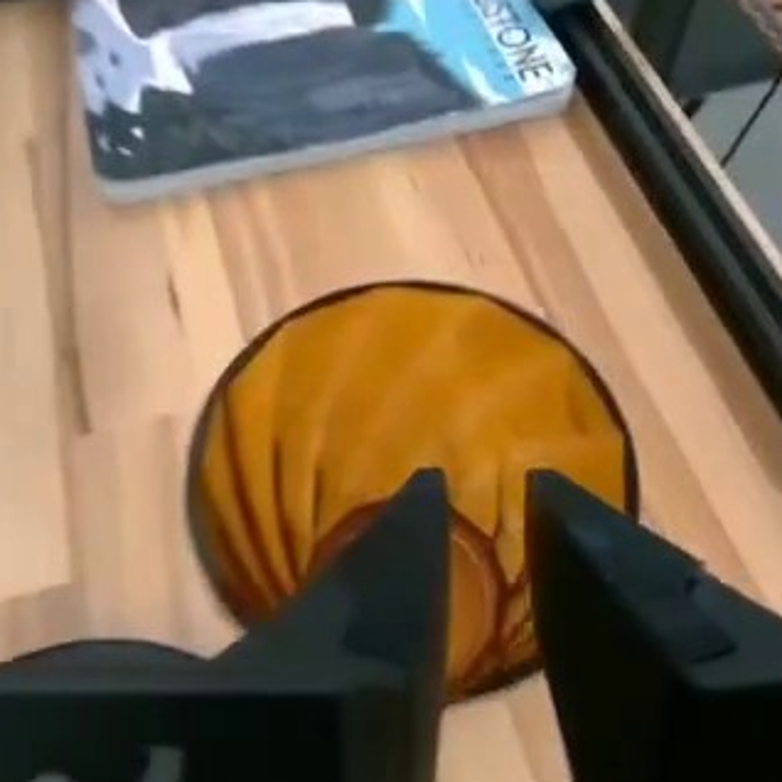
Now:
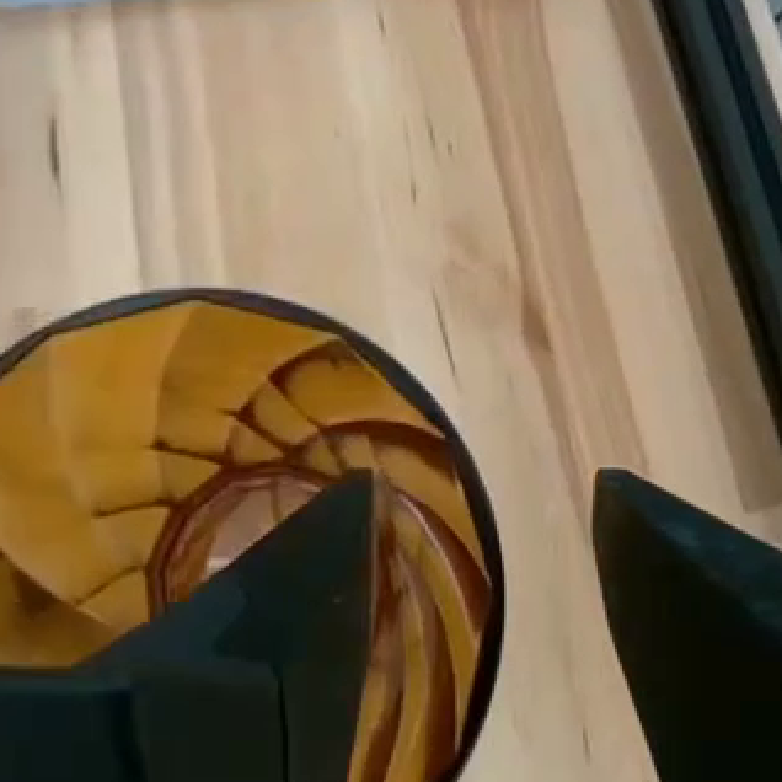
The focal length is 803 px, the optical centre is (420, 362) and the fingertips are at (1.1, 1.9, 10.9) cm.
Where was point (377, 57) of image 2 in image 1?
[413, 205]
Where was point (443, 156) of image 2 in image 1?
[478, 266]
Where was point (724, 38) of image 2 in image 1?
[680, 165]
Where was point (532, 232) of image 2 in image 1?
[559, 311]
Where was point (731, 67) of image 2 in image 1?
[690, 184]
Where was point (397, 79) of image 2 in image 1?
[431, 218]
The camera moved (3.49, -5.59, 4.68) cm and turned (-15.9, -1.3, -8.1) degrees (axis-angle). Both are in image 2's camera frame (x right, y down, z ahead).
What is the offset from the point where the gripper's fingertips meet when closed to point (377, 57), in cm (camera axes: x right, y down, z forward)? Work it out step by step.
Same point in image 1: (413, 205)
Lens distortion: small
Without the rotation = (413, 205) rotated by (15.9, 1.3, 8.1) degrees = (473, -44)
Shift in y = -44 - 57 = -101 px
Pixels from centre = -44 - 362 = -406 px
Depth = (focal length · move down - pixels from centre · move ahead) / shift = (803 · (-5.59) - (-406) · 4.68) / (-101) = (-4488.77 - (-1900.08)) / (-101) = -2588.69 / (-101) = 25.6 cm
Right of the camera = (x - centre x) · depth / focal length = (377 - 420) · 25.6 / 803 = -1.4 cm
Down from the camera = (y - centre y) · depth / focal length = (57 - 362) · 25.6 / 803 = -9.7 cm
From the fingertips = (right, down, depth) - fingertips = (-1.4, -9.7, 25.6) - (1.1, 1.9, 10.9) = (-2.5, -11.6, 14.7) cm
Would closing now pinch that exact spot? no
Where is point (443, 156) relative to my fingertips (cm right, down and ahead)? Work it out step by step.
Same point in image 1: (478, 266)
Lens distortion: small
Without the rotation = (478, 266) rotated by (15.9, 1.3, 8.1) degrees = (532, 38)
Shift in y = 38 - 156 = -118 px
Pixels from centre = 38 - 362 = -324 px
Depth = (focal length · move down - pixels from centre · move ahead) / shift = (803 · (-5.59) - (-324) · 4.68) / (-118) = (-4488.77 - (-1516.32)) / (-118) = -2972.45 / (-118) = 25.2 cm
Right of the camera = (x - centre x) · depth / focal length = (443 - 420) · 25.2 / 803 = 0.7 cm
Down from the camera = (y - centre y) · depth / focal length = (156 - 362) · 25.2 / 803 = -6.5 cm
From the fingertips = (right, down, depth) - fingertips = (0.7, -6.5, 25.2) - (1.1, 1.9, 10.9) = (-0.4, -8.4, 14.3) cm
Would closing now pinch that exact spot? no
